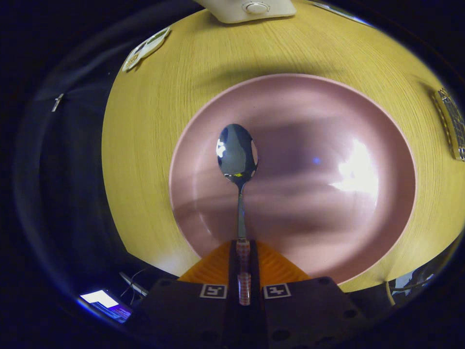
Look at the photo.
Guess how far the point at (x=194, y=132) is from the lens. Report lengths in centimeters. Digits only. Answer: 14.0
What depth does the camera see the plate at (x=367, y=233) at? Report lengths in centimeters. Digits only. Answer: 8.8
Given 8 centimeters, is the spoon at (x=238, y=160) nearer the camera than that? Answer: No.
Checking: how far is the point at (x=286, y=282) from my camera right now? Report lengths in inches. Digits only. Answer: 2.6
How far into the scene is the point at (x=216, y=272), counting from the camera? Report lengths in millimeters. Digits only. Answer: 85
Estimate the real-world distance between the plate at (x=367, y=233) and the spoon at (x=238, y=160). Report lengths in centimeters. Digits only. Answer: 13.5
